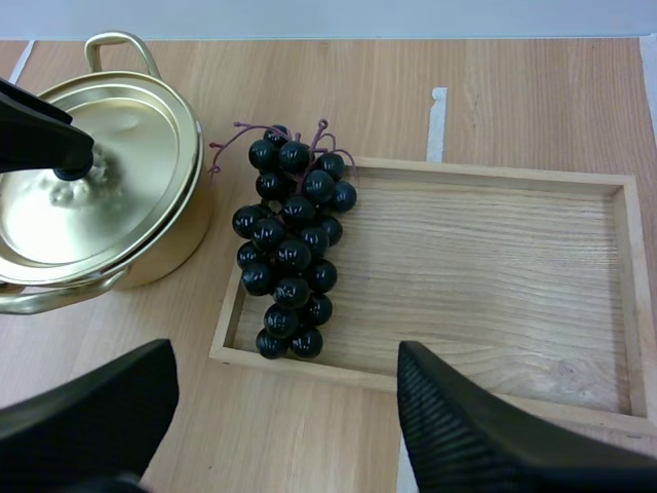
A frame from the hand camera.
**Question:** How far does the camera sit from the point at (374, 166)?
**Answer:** 11.5 inches.

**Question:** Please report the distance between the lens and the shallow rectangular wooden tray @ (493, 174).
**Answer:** 10.9 inches.

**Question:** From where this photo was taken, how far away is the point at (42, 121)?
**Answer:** 8.5 inches.

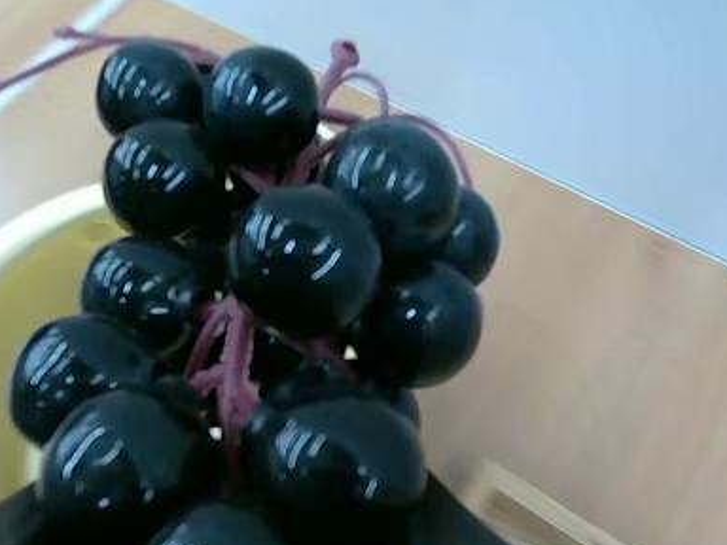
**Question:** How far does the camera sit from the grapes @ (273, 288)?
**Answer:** 3.9 inches.

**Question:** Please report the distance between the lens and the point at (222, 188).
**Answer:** 4.7 inches.

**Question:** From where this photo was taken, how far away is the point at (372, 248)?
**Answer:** 4.1 inches.

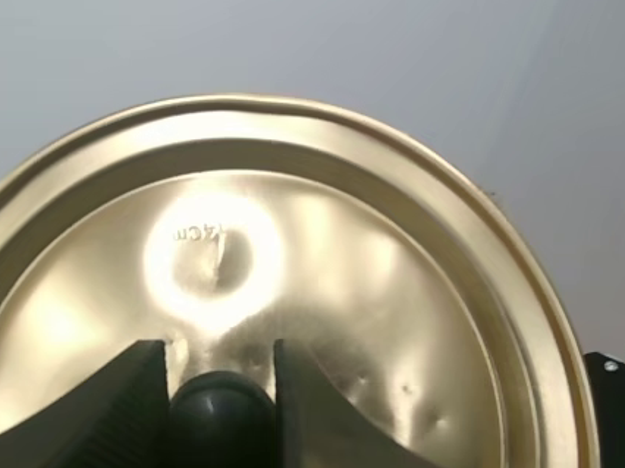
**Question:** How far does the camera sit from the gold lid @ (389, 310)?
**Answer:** 5.7 inches.

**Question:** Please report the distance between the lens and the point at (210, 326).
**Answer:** 5.5 inches.

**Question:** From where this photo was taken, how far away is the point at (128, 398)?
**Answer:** 3.7 inches.

